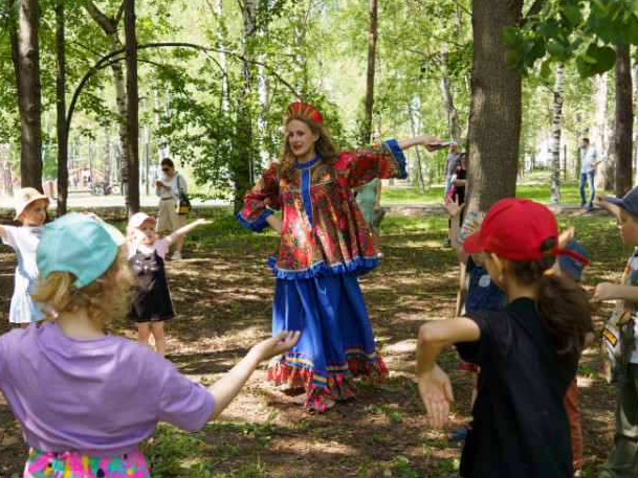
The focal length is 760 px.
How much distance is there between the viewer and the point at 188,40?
33121mm

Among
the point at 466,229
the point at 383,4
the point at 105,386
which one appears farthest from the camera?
the point at 383,4

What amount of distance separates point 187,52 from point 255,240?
453cm

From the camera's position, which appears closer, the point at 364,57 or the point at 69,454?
the point at 69,454

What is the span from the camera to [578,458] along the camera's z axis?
426cm

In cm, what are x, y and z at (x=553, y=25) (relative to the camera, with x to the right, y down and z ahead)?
(101, -92, 346)

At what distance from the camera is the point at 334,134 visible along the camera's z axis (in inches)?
588

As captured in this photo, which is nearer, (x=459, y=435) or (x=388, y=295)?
(x=459, y=435)

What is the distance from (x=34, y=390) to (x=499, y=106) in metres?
4.48

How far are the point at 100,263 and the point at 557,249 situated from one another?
1.47 metres

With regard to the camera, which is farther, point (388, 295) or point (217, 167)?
point (217, 167)

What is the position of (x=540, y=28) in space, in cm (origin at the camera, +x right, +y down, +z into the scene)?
(95, -91, 346)

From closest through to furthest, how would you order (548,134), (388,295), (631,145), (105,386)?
(105,386) → (388,295) → (631,145) → (548,134)

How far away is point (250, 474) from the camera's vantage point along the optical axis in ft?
14.8

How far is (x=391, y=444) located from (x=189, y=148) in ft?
32.5

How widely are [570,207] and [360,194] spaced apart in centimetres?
1090

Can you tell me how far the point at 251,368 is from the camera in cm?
235

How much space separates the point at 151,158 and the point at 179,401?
71.7 meters

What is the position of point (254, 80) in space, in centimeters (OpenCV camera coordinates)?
(-113, -271, 1307)

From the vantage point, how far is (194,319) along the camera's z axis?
28.9ft

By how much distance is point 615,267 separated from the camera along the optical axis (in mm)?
11680

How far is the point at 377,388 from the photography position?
20.3 feet

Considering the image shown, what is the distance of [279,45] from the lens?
1362 cm
